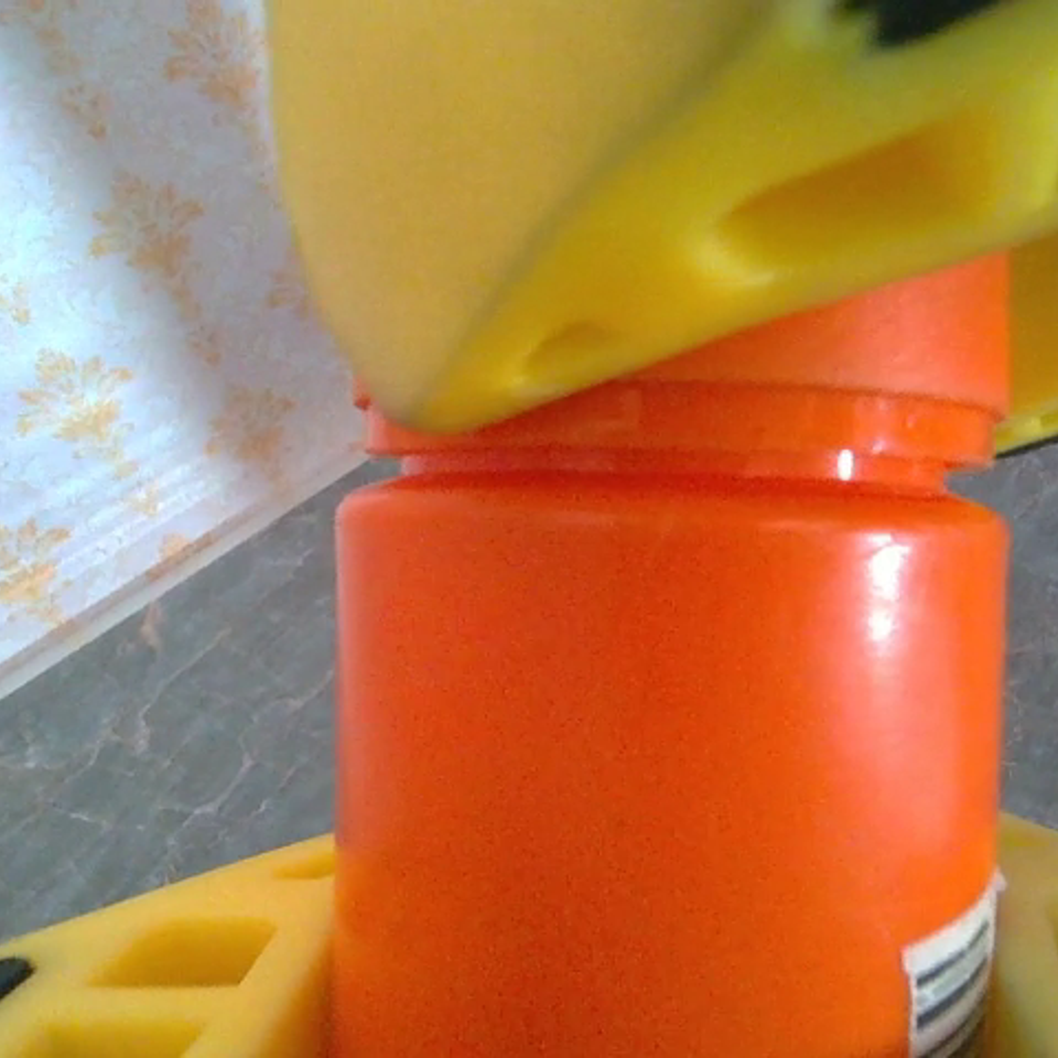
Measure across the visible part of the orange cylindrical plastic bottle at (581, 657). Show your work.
True size ≈ 4.8 cm
Edge pixels: (342, 657), (999, 657)
Apparent size = 999 - 342 = 657 px
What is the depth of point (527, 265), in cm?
4.3
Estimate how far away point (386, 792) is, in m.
0.060
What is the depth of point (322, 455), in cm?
56.6
